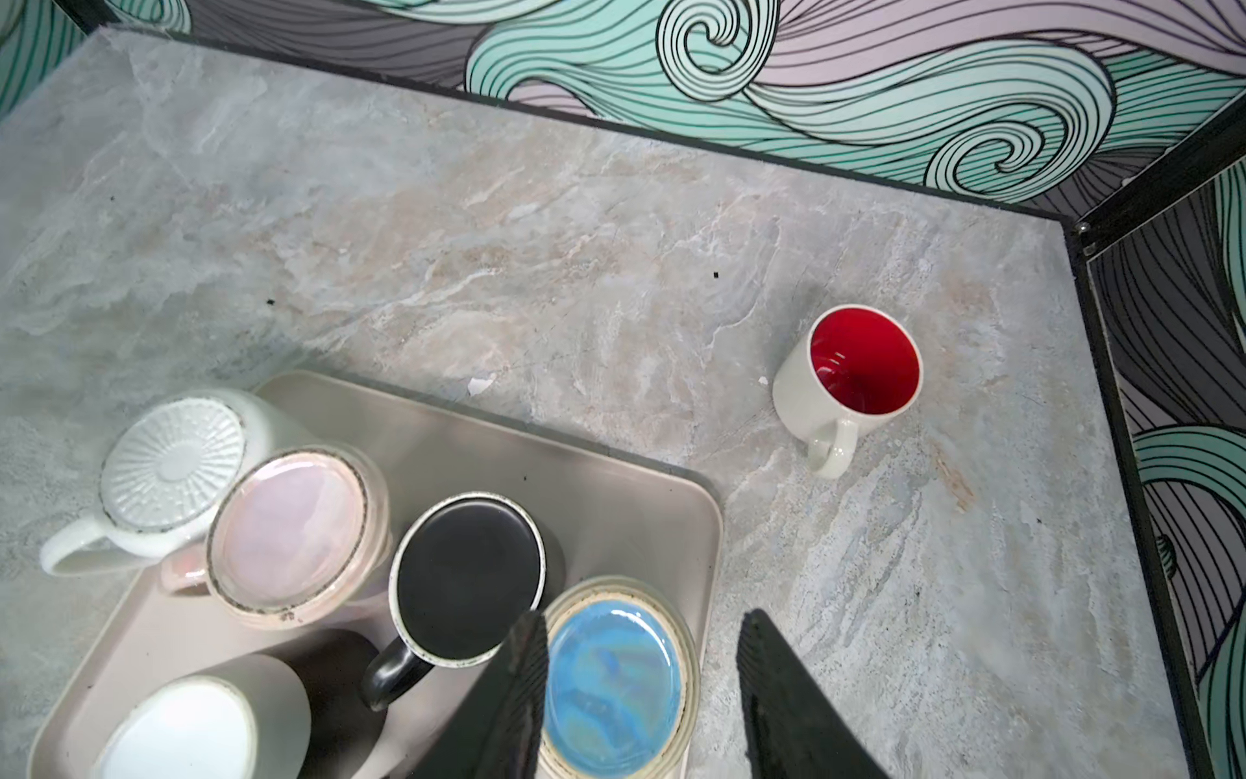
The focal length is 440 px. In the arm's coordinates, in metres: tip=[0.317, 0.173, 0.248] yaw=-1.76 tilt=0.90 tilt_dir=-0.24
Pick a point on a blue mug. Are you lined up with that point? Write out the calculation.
Blue mug: at (614, 681)
Going straight down, the gripper lands at: (618, 617)
Gap right in the picture ≈ -0.001 m
Gap up in the picture ≈ -0.025 m
Picture right, in the arm's axes = (cos(yaw), sin(yaw)) = (cos(-1.76), sin(-1.76)) = (-0.188, -0.982)
Picture up, in the arm's axes = (-sin(yaw), cos(yaw)) = (0.982, -0.188)
Move = gap right · picture right + gap up · picture up = -0.001 · (-0.188, -0.982) + (-0.025) · (0.982, -0.188) = (-0.024, 0.006) m
New position = tip + move = (0.317, 0.173) + (-0.024, 0.006) = (0.293, 0.179) m
Distance to move = √((-0.024)² + 0.006²) = 0.025 m
Lined up (within 0.02 m)? 0.025 ≥ 0.02, so no
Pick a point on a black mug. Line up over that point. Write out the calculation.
Black mug: at (472, 573)
Going straight down, the gripper lands at: (618, 617)
Gap right in the picture ≈ -0.078 m
Gap up in the picture ≈ 0.018 m
Picture right, in the arm's axes = (cos(yaw), sin(yaw)) = (cos(-1.76), sin(-1.76)) = (-0.188, -0.982)
Picture up, in the arm's axes = (-sin(yaw), cos(yaw)) = (0.982, -0.188)
Move = gap right · picture right + gap up · picture up = -0.078 · (-0.188, -0.982) + 0.018 · (0.982, -0.188) = (0.032, 0.073) m
New position = tip + move = (0.317, 0.173) + (0.032, 0.073) = (0.349, 0.246) m
Distance to move = √(0.032² + 0.073²) = 0.080 m
Lined up before moving (within 0.02 m)? 0.080 ≥ 0.02, so no
